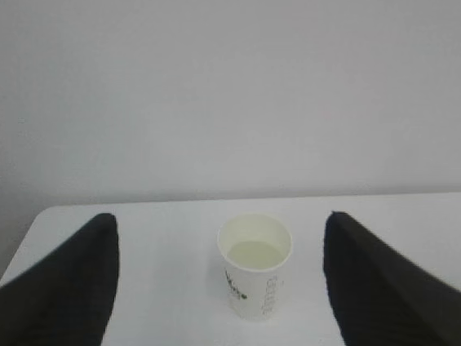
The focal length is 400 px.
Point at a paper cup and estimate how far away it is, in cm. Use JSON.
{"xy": [254, 241], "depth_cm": 50.0}
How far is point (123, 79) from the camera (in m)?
0.568
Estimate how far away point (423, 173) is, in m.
0.669
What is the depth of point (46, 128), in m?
0.619
